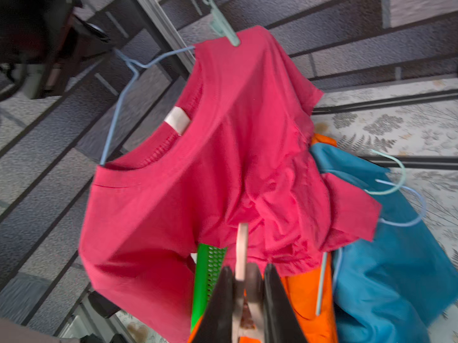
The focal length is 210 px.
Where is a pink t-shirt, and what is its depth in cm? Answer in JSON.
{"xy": [235, 147], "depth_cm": 32.9}
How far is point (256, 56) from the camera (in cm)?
33.6
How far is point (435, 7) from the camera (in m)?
0.429
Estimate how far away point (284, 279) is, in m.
0.294
